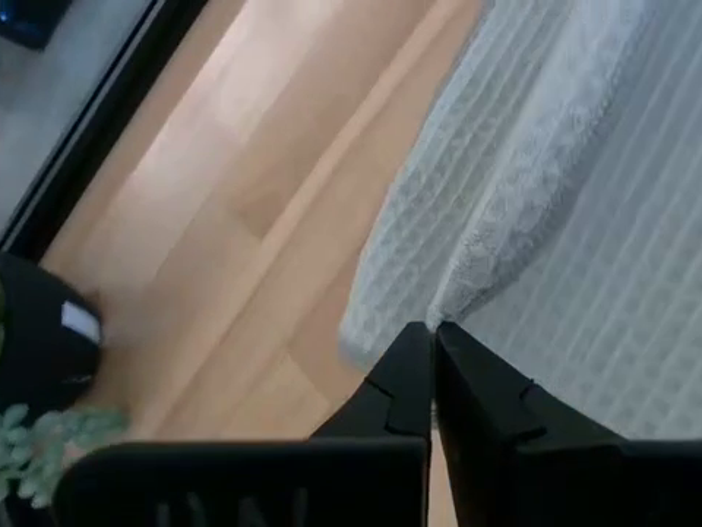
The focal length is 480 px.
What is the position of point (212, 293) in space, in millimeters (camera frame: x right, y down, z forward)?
(-68, 15, 238)

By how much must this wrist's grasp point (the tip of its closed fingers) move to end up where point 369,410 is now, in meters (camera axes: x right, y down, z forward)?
(-0.015, 0.000, -0.043)

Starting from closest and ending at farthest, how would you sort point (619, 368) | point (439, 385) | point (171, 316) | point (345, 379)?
1. point (439, 385)
2. point (619, 368)
3. point (345, 379)
4. point (171, 316)

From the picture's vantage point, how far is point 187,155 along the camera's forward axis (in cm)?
26.9

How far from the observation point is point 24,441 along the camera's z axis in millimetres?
230

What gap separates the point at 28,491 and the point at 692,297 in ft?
0.971

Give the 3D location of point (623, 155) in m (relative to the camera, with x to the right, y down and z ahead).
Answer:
(0.090, -0.035, 0.149)

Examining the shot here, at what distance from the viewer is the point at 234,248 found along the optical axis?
0.776ft

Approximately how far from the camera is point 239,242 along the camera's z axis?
0.236 metres

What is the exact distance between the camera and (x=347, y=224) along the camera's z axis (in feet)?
0.676

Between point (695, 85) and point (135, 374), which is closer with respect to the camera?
point (695, 85)

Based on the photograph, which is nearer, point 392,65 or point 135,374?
point 392,65

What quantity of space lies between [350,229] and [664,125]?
12.1 cm

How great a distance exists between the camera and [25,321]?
0.225 m

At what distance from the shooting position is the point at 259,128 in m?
0.245

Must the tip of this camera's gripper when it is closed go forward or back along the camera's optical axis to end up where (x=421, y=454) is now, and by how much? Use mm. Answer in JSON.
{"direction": "back", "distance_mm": 74}

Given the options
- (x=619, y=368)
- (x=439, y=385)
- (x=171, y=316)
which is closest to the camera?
(x=439, y=385)

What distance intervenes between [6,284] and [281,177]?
134 mm

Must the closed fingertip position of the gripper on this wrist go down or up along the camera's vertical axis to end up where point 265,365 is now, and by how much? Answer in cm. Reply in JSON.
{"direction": "down", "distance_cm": 2.5}

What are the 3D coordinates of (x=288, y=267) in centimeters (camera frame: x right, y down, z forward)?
(-2.8, 0.2, 21.7)

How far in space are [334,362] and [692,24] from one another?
0.175 m

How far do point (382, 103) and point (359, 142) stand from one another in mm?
20

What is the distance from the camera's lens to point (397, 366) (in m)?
0.080

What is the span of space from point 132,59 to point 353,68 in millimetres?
154

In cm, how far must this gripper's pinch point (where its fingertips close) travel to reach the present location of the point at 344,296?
9.3

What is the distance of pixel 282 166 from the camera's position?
9.12 inches
